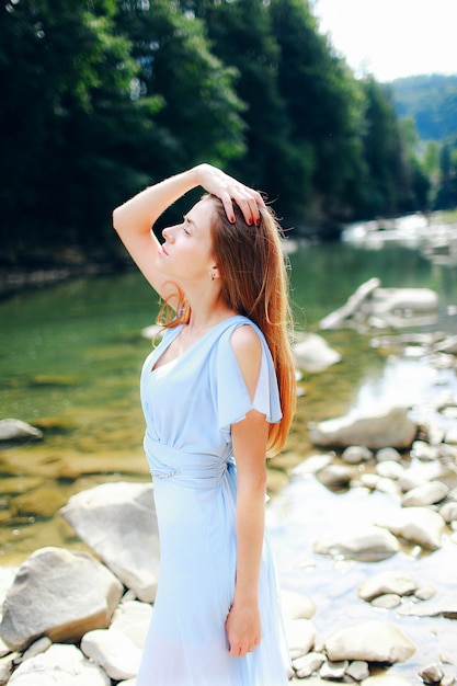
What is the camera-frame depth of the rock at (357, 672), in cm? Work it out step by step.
Edge pixels: (345, 671), (369, 671)
Real size across the line of sight: about 10.7 cm
Apparent size = 369 - 345 = 24 px
Focal length: about 660 px
Distance from the camera = focal length * real size / apparent size = 660 * 10.7 / 24 = 294.2 cm
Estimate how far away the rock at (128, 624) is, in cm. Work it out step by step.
Edge pixels: (150, 604), (137, 646)
Real size across the line of sight: about 22.3 cm
Apparent size = sqrt((150 - 137)^2 + (646 - 604)^2) = 44 px
Distance from the camera = focal length * real size / apparent size = 660 * 22.3 / 44 = 334.5 cm
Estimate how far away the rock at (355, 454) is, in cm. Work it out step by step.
Edge pixels: (341, 454), (372, 454)
Real size across the line of sight: about 26.4 cm
Apparent size = 372 - 341 = 31 px
Distance from the camera = focal length * real size / apparent size = 660 * 26.4 / 31 = 562.1 cm
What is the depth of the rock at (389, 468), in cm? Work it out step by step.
Edge pixels: (375, 466), (402, 472)
Real size across the line of sight: about 22.2 cm
Apparent size = sqrt((402 - 375)^2 + (472 - 466)^2) = 28 px
Distance from the camera = focal length * real size / apparent size = 660 * 22.2 / 28 = 523.3 cm
